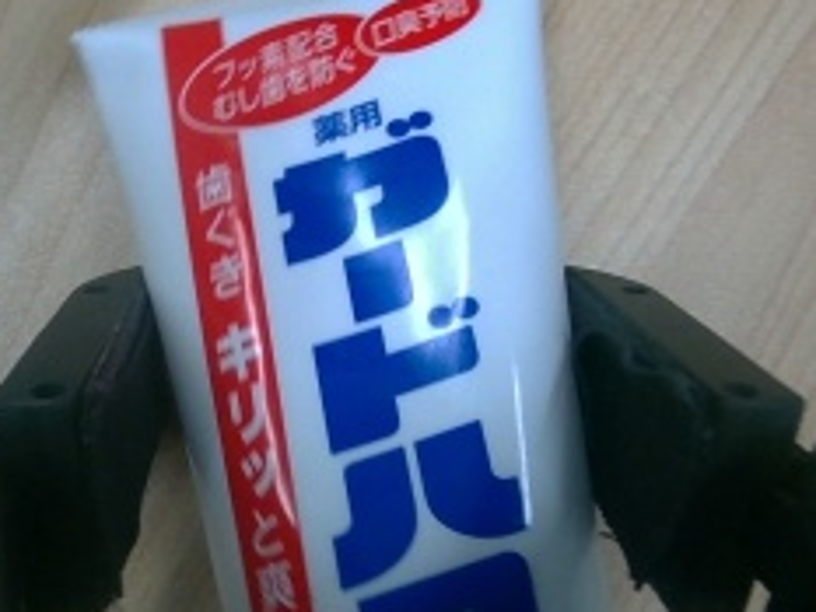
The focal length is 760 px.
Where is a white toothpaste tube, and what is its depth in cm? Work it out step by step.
Position in the image: (355, 351)
Edge pixels: (176, 396), (566, 353)
Apparent span = √((566 − 176)² + (396 − 353)²) = 392 px
Real span ≈ 4.3 cm
Depth = focal length × real span / apparent span = 760 × 4.3 / 392 = 8.3 cm
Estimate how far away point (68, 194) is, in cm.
10.8
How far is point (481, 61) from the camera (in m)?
0.09
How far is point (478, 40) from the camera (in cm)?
9.2
